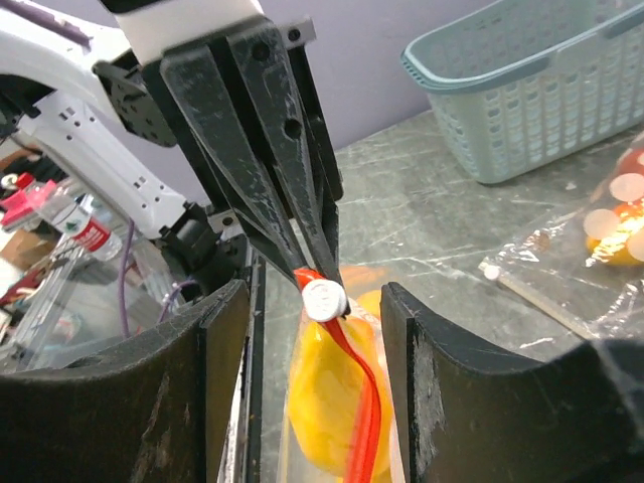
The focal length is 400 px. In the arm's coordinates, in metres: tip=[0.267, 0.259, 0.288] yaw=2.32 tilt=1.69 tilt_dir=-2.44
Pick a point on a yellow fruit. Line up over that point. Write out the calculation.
Yellow fruit: at (325, 389)
Spot straight below the gripper: (324, 287)
Offset right in the image ≈ -0.024 m
Offset up in the image ≈ -0.010 m
Image right, in the arm's axes = (cos(yaw), sin(yaw)) = (cos(2.32), sin(2.32)) = (-0.681, 0.732)
Image up, in the arm's axes = (-sin(yaw), cos(yaw)) = (-0.732, -0.681)
Move = offset right · image right + offset up · image up = -0.024 · (-0.681, 0.732) + (-0.010) · (-0.732, -0.681) = (0.024, -0.011) m
Target = tip + move = (0.267, 0.259) + (0.024, -0.011) = (0.291, 0.248) m
Length of the move = √(0.024² + (-0.011)²) = 0.026 m
Lined up before moving (within 0.02 m)? 0.026 ≥ 0.02, so no
